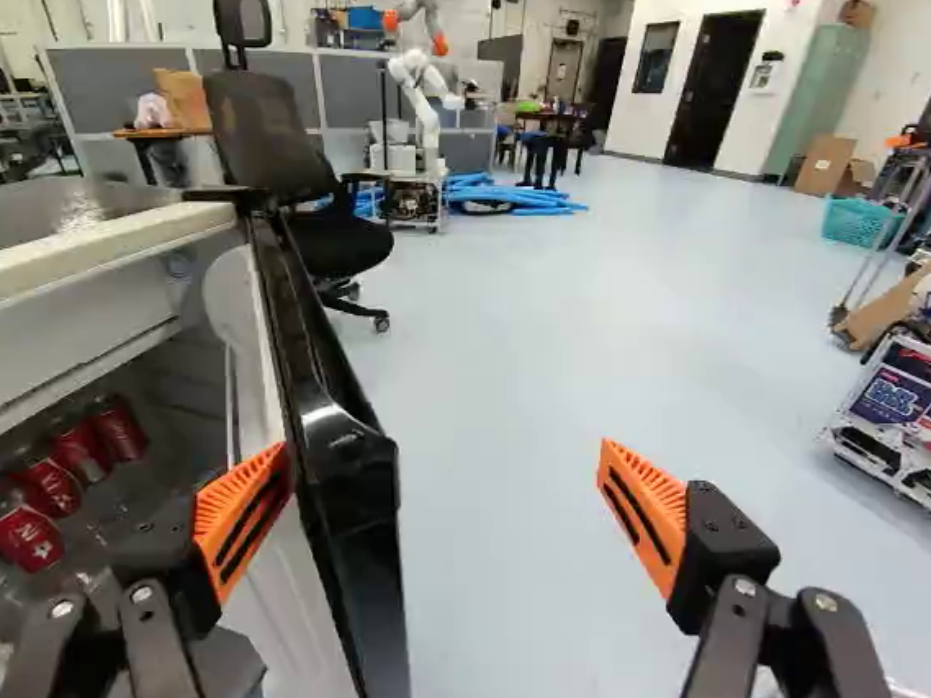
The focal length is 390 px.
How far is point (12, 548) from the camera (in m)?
0.449
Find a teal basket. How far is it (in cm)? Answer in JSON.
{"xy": [861, 219], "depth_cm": 314.4}
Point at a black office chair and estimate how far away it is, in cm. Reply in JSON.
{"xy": [283, 152], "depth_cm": 152.0}
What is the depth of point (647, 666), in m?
0.757
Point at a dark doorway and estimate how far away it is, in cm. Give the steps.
Position in the image: (710, 89)
Endpoints: (685, 78), (737, 94)
Apparent size = sqrt((737 - 685)**2 + (94 - 78)**2) = 54 px
Actual size ~ 80.9 cm
Depth = focal length * actual size / apparent size = 390 * 80.9 / 54 = 584.3 cm
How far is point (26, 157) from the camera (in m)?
4.075
